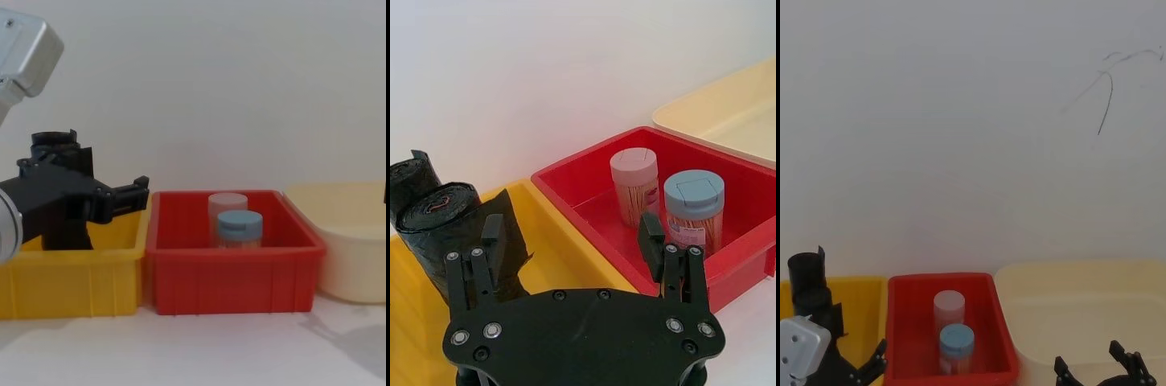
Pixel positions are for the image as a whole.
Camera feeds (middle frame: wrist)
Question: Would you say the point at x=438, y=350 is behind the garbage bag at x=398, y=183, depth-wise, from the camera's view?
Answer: yes

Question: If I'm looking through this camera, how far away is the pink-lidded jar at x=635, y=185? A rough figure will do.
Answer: 13 inches

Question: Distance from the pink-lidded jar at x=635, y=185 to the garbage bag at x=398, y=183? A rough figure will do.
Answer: 9 inches

